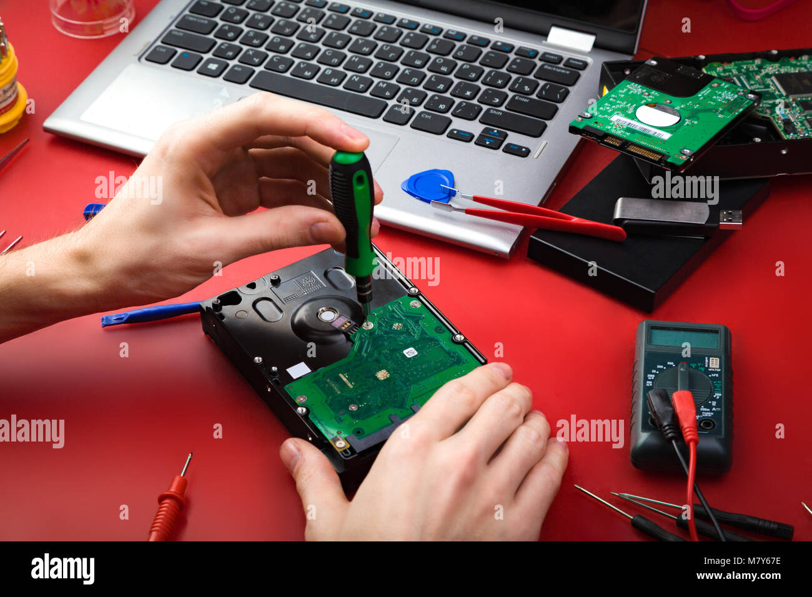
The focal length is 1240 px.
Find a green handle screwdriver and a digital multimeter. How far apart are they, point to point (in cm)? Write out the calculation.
Green handle screwdriver: at (356, 218), depth ≈ 64.9 cm
Digital multimeter: at (701, 384), depth ≈ 68.0 cm
Offset in the image plane ≈ 20.8 cm
Depth offset = 68.0 - 64.9 = 3.1 cm
Distance = sqrt(offset in the image plane^2 + depth offset^2) = sqrt(20.8^2 + 3.1^2) = 21.0 cm
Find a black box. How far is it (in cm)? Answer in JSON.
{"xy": [638, 253], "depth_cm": 74.7}
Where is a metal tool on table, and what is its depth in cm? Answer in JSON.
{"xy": [532, 217], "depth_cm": 75.5}
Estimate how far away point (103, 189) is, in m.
0.811
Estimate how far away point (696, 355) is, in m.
0.696
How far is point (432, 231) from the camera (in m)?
0.770
